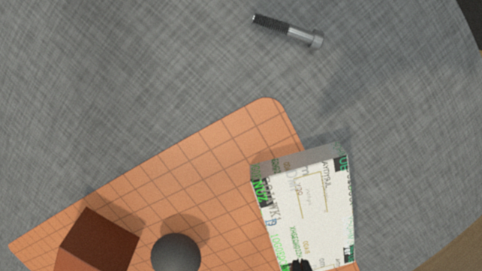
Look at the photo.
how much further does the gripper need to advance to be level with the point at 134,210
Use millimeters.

The forward distance from the fingertips along the tool axis to the point at 134,210 is 89mm.

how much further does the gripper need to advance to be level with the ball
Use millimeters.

The forward distance from the fingertips along the tool axis to the ball is 53mm.

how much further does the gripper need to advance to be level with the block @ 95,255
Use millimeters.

The forward distance from the fingertips along the tool axis to the block @ 95,255 is 47mm.

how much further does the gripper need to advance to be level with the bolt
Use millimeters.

The forward distance from the fingertips along the tool axis to the bolt is 84mm.

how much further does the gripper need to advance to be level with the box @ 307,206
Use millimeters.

The forward distance from the fingertips along the tool axis to the box @ 307,206 is 66mm.

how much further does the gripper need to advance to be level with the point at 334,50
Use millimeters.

The forward distance from the fingertips along the tool axis to the point at 334,50 is 93mm.

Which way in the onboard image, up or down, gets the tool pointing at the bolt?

In the wrist camera image, pointing straight at the bolt requires the gripper to move up.

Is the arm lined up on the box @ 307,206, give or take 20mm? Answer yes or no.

no

